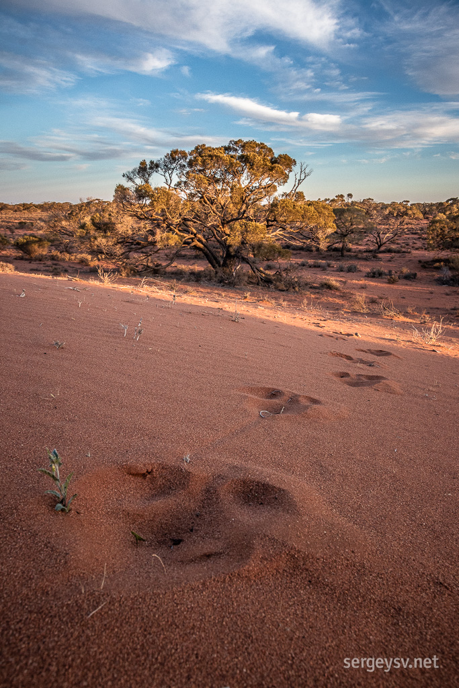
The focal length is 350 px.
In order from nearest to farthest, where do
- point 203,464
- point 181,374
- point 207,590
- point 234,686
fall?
1. point 234,686
2. point 207,590
3. point 203,464
4. point 181,374

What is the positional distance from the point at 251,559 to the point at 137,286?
964 cm

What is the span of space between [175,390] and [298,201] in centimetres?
1387

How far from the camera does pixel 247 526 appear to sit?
4.50ft

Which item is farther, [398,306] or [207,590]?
[398,306]

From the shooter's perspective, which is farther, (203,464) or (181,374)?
(181,374)

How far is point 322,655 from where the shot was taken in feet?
3.12

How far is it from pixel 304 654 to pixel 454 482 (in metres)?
1.43

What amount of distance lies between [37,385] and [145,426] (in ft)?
2.61

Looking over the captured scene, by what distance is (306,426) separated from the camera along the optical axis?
2.31m

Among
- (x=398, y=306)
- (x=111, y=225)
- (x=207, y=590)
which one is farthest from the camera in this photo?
(x=111, y=225)

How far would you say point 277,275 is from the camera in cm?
1545

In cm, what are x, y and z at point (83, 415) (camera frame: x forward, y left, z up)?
(200, 83, -41)

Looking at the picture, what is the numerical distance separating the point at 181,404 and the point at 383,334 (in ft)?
21.1

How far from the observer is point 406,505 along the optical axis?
167 cm

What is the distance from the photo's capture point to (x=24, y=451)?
159 centimetres

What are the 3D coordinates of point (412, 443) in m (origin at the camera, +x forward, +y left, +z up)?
(2.32, -1.22, -0.66)

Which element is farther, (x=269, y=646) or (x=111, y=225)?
(x=111, y=225)

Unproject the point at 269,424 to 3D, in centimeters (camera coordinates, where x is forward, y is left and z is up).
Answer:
(228, -26, -52)

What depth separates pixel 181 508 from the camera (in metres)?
1.45

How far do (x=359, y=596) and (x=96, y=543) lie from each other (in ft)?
2.94

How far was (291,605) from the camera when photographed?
42.2 inches

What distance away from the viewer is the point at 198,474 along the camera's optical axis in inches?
64.7
